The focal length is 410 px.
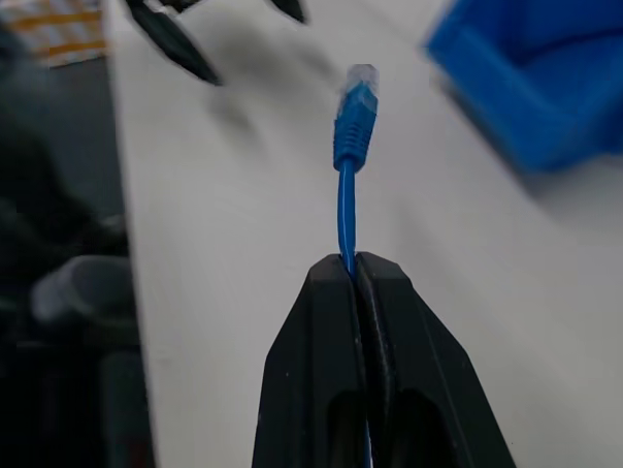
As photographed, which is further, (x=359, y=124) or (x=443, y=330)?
(x=359, y=124)

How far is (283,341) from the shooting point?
0.07 meters

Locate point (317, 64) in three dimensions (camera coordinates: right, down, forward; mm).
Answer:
(5, -132, 313)

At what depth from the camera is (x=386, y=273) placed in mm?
79

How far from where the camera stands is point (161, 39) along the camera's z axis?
10.19 inches

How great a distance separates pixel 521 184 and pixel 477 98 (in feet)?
0.18

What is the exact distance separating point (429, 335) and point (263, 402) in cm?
2.8

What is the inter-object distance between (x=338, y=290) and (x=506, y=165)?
202 mm

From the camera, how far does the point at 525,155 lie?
0.20 meters

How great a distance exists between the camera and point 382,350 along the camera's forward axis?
6.5 centimetres

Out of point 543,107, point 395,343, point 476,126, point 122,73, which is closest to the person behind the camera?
point 395,343

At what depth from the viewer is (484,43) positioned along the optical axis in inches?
8.63

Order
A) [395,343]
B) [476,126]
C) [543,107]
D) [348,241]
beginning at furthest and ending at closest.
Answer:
1. [476,126]
2. [543,107]
3. [348,241]
4. [395,343]

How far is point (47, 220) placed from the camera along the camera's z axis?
912 millimetres

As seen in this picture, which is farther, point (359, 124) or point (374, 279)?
point (359, 124)

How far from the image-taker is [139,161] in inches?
11.67

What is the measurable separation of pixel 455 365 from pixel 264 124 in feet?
0.83

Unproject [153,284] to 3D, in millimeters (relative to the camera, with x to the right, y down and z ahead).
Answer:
(-92, 30, 235)

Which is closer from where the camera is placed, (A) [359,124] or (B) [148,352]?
(A) [359,124]

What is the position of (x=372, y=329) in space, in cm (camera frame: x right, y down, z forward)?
(1.1, 1.6, 7.0)

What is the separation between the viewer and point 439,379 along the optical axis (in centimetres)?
6.0

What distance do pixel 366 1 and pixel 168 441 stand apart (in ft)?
1.16

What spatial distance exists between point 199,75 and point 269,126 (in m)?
0.06
